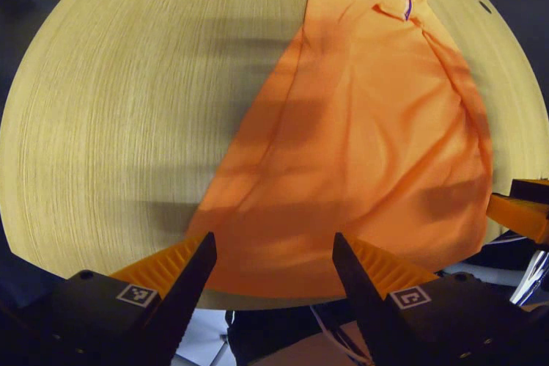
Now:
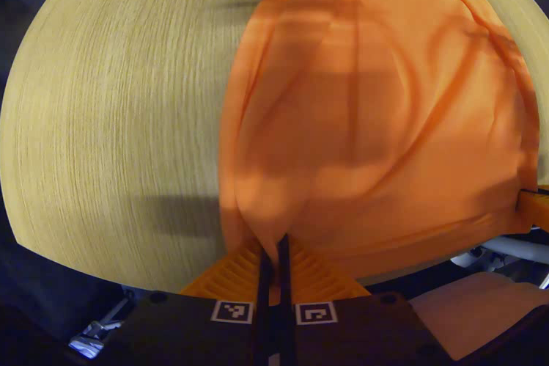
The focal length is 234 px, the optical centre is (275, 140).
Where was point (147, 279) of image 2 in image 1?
hidden
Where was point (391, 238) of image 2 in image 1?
hidden
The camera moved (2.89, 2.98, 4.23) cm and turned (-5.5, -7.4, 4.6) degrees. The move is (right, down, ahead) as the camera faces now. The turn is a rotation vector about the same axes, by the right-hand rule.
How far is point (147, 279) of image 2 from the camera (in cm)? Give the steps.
In image 1: hidden, so can't triangulate
Depth ≈ 13.3 cm
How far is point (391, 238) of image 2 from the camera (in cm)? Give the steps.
In image 1: hidden, so can't triangulate
Depth ≈ 13.5 cm
